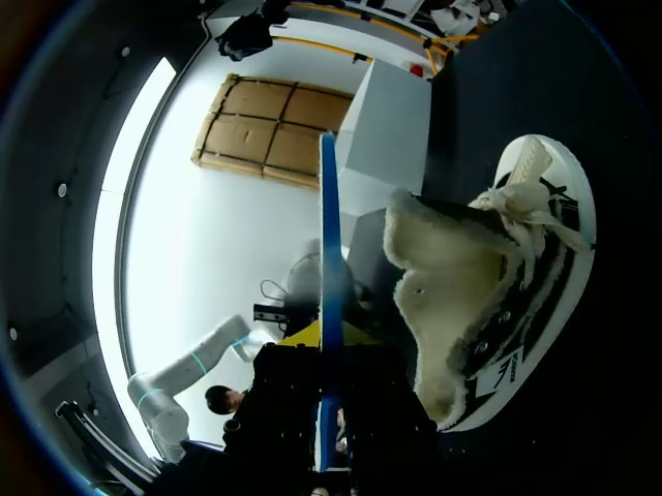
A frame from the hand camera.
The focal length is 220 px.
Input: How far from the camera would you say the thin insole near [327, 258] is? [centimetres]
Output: 9.1 centimetres
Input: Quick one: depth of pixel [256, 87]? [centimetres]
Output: 127.5 centimetres
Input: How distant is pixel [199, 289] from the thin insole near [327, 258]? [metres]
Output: 1.683 metres
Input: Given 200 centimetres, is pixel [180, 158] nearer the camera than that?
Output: yep
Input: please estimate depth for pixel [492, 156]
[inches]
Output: 7.4 inches
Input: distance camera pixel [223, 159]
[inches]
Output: 50.6 inches
